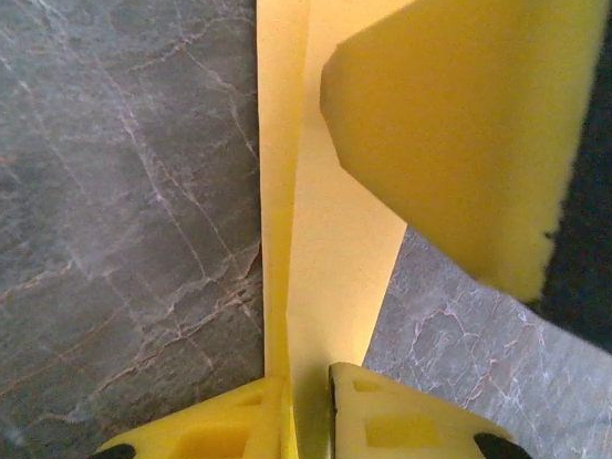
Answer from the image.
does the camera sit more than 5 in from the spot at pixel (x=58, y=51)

No

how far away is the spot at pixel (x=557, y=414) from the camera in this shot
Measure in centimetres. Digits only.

18.1

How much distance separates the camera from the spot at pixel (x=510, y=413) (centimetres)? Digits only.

15.7

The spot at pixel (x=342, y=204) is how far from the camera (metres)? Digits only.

0.103

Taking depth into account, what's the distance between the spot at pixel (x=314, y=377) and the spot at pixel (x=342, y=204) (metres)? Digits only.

0.040

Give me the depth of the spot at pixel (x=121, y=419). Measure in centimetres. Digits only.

7.5

